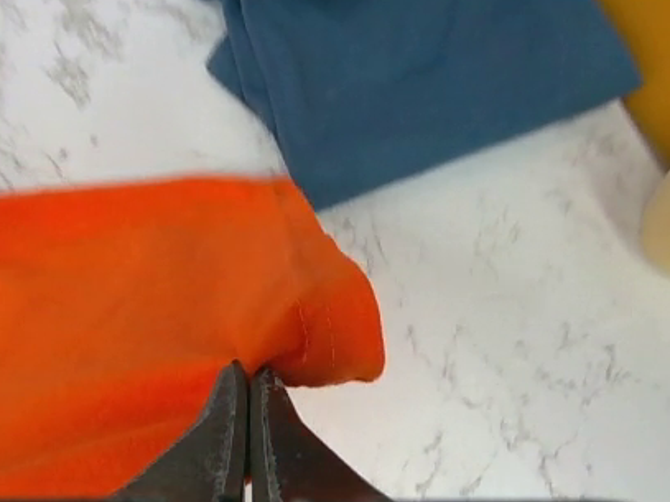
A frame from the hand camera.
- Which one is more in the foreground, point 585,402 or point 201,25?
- Closer: point 585,402
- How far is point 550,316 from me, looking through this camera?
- Its depth is about 0.436 m.
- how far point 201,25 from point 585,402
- Looks like 0.393 m.
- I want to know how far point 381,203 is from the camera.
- Its depth is about 0.463 m.
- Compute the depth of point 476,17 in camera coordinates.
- Maybe 0.486 m.
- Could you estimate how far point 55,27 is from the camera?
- About 0.519 m from the camera.
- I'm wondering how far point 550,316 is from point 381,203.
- Approximately 0.135 m.
